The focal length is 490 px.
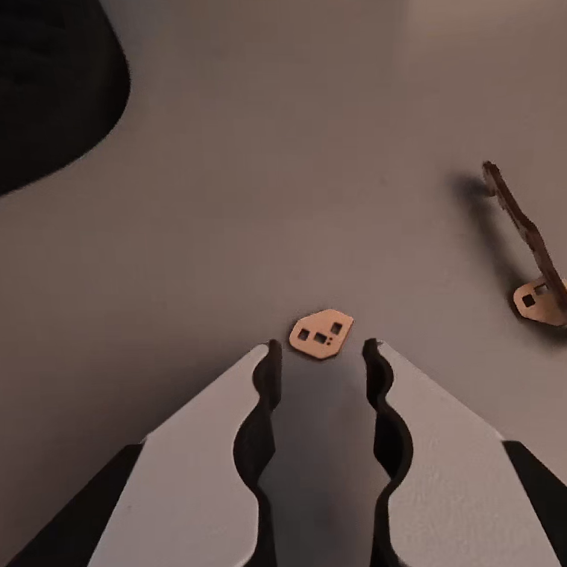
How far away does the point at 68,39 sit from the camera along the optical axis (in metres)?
0.231

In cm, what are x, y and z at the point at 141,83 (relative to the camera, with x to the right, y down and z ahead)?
(-5.9, -8.0, 24.1)

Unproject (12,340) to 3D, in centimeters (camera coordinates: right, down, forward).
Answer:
(-9.8, 2.5, 18.9)

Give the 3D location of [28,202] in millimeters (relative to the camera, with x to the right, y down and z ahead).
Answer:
(-100, -27, 218)

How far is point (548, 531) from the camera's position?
65 millimetres

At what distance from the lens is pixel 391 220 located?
19.6 cm

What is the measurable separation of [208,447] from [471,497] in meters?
0.049

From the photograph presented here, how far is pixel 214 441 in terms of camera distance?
0.301 ft

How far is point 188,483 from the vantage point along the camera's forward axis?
0.081 metres

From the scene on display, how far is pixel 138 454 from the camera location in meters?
0.090

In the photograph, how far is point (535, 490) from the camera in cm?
7.4

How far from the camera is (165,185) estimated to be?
21.5cm

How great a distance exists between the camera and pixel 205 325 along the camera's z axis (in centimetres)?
18.3
